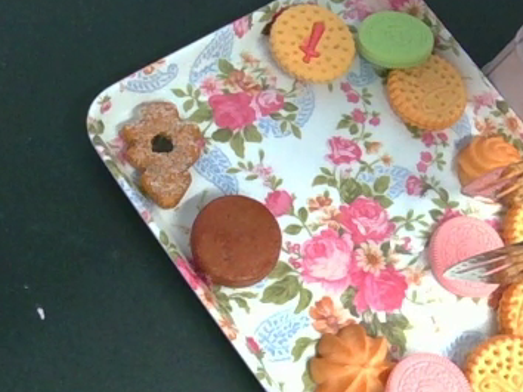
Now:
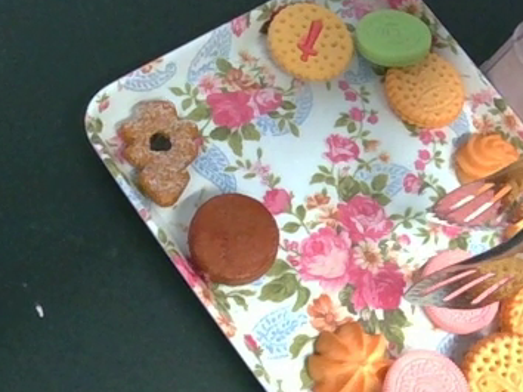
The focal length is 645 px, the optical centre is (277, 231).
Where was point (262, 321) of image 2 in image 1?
[264, 324]
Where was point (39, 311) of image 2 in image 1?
[40, 313]
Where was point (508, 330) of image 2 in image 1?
[509, 333]
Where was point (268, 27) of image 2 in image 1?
[270, 28]
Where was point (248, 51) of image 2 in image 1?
[250, 52]
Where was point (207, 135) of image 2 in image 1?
[209, 136]
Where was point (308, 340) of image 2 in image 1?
[310, 343]
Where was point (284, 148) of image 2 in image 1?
[286, 150]
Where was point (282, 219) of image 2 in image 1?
[285, 221]
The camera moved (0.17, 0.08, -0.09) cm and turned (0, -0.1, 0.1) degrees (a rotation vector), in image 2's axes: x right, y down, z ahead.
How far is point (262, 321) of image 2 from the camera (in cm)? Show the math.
Match in image 1: (264, 324)
Lens distortion: small
Corrected for the turn = (264, 324) rotated by (0, 0.1, -0.1) degrees = (265, 324)
Disparity in x = 265 - 262 = 3 px, too small to triangulate
Depth by eye ~ 31.6 cm
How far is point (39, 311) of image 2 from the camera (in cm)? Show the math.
Match in image 1: (40, 313)
Lens distortion: small
Corrected for the turn = (40, 313) rotated by (0, 0.1, -0.1) degrees = (41, 313)
Disparity in x = 41 - 39 = 2 px, too small to triangulate
Depth by eye ~ 29.7 cm
